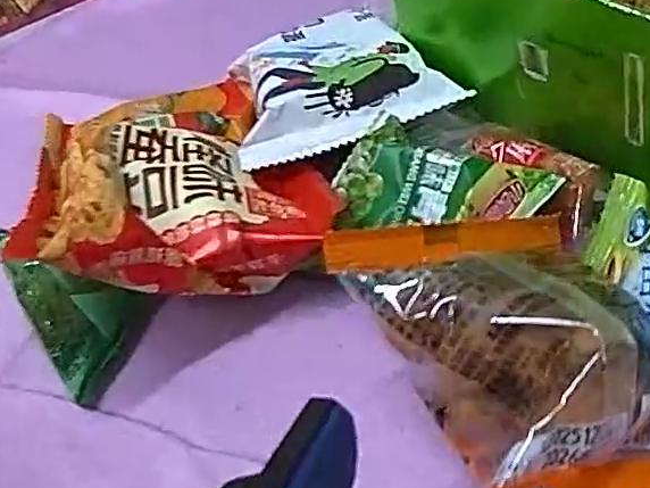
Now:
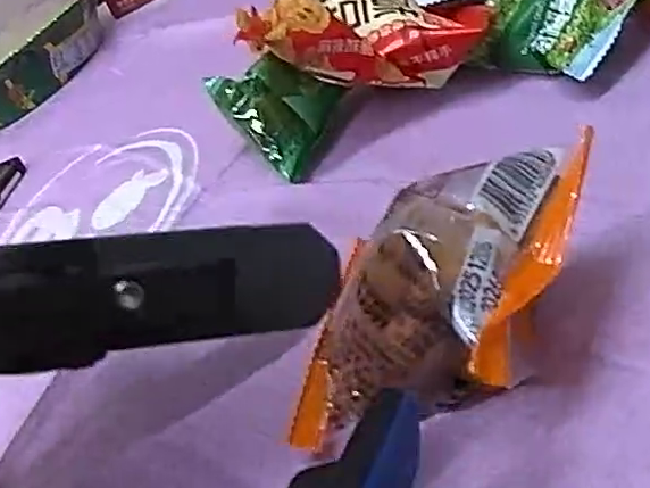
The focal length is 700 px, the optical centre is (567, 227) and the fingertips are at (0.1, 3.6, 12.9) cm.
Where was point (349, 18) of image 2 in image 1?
[153, 199]
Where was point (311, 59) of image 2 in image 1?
[101, 272]
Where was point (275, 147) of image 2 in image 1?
[60, 355]
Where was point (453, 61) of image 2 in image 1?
[285, 268]
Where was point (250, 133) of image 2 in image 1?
[36, 327]
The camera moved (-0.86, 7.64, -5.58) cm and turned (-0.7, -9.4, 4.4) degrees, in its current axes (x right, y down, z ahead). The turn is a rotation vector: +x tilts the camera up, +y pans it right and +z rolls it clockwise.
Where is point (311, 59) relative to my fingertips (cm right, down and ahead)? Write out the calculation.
Match in image 1: (101, 272)
Lens distortion: too large to triangulate
Depth ≈ 22.0 cm
Right of the camera ≈ -8.6 cm
Down from the camera ≈ -5.6 cm
From the fingertips = (right, down, depth) - fingertips = (-8.6, -5.6, 22.0) - (0.1, 3.6, 12.9) = (-8.7, -9.2, 9.1) cm
If I closed now, would that point be between the fingertips? no
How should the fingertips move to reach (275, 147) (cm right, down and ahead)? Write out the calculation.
Match in image 1: (60, 355)
Lens distortion: too large to triangulate
Depth ≈ 24.4 cm
Right of the camera ≈ -10.9 cm
Down from the camera ≈ -3.0 cm
From the fingertips = (right, down, depth) - fingertips = (-10.9, -3.0, 24.4) - (0.1, 3.6, 12.9) = (-11.0, -6.6, 11.5) cm
If I closed now, would that point be between the fingertips? no
